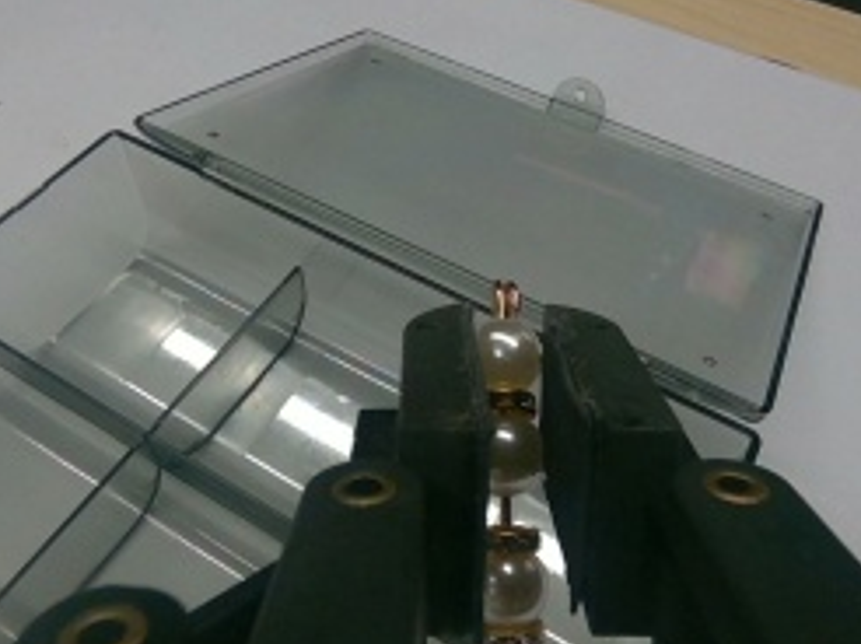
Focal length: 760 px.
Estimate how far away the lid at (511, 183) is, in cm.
27.4
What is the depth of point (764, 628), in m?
0.053
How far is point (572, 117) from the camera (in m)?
0.283
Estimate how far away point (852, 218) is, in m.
0.258
